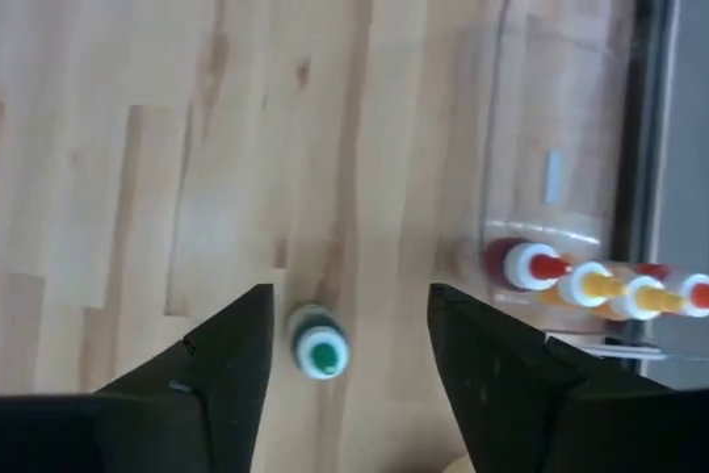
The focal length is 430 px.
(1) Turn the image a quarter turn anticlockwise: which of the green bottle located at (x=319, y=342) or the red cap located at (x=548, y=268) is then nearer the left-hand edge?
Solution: the red cap
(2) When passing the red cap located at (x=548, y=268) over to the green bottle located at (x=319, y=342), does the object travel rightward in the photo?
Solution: no
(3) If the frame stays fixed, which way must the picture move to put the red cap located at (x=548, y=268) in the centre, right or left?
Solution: left
